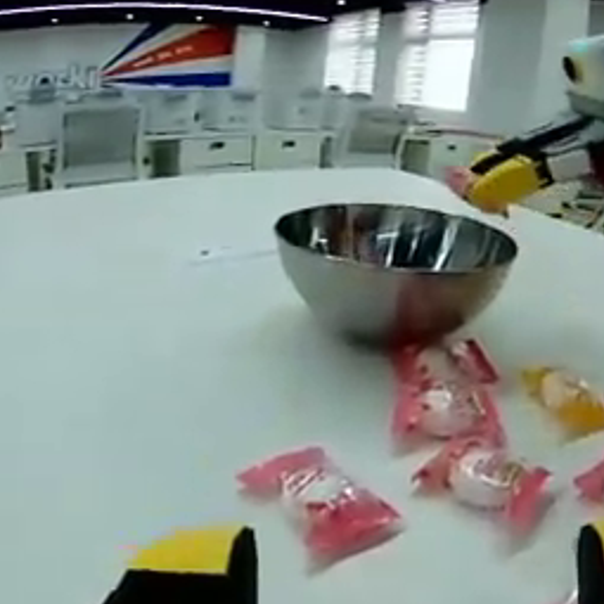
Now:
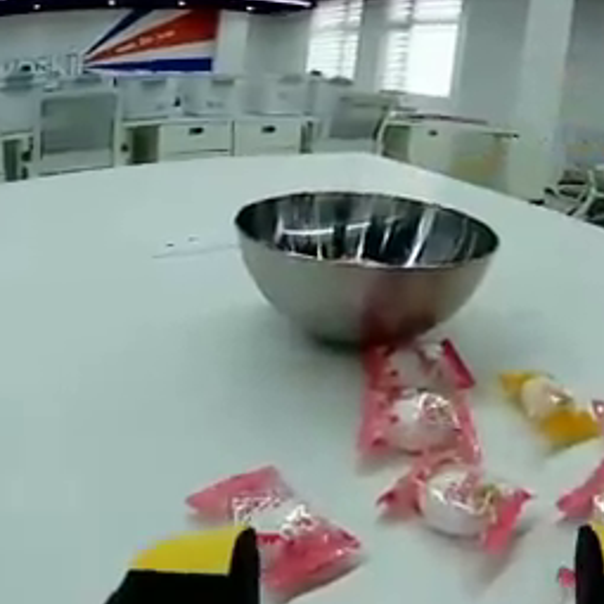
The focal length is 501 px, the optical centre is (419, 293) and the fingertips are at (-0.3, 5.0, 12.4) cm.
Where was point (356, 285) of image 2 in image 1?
[388, 288]
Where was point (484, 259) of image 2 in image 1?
[505, 265]
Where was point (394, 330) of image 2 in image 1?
[424, 329]
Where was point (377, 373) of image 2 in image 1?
[408, 368]
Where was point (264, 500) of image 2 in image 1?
[310, 475]
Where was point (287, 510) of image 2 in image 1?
[332, 483]
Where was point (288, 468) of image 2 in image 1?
[331, 448]
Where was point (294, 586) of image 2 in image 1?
[340, 550]
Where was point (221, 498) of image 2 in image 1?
[270, 474]
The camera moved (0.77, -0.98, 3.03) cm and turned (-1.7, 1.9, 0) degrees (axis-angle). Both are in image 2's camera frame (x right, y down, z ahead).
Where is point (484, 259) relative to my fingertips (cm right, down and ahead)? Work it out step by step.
In image 1: (505, 265)
Lens distortion: small
Without the rotation = (505, 265) rotated by (1.7, -1.9, 0) degrees = (488, 250)
Shift in y = 250 − 259 = -9 px, too small to triangulate
Estimated depth ≈ 32.7 cm
Right of the camera = (x − centre x) × depth / focal length = (484 − 419) × 32.7 / 501 = 4.2 cm
Down from the camera = (y − centre y) × depth / focal length = (259 − 293) × 32.7 / 501 = -2.2 cm
Offset = (right, down, depth) − fingertips = (4.2, -2.2, 32.7) − (-0.3, 5.0, 12.4) = (4.5, -7.2, 20.3) cm
If I closed now, would that point be between the fingertips? no
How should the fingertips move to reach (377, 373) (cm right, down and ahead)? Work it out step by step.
In image 1: (408, 368)
Lens distortion: small
Without the rotation = (408, 368) rotated by (1.7, -1.9, 0) degrees = (391, 353)
Shift in y = 353 − 373 = -20 px
Pixels from centre = 353 − 293 = 60 px
Depth = (focal length × move down − pixels from centre × move ahead) / shift = (501 × (-0.98) − 60 × 3.03) / (-20) = (-490.98 − 181.8) / (-20) = -672.78 / (-20) = 33.6 cm
Right of the camera = (x − centre x) × depth / focal length = (377 − 419) × 33.6 / 501 = -2.8 cm
Down from the camera = (y − centre y) × depth / focal length = (373 − 293) × 33.6 / 501 = 5.4 cm
Offset = (right, down, depth) − fingertips = (-2.8, 5.4, 33.6) − (-0.3, 5.0, 12.4) = (-2.5, 0.4, 21.2) cm
If I closed now, would that point be between the fingertips? no
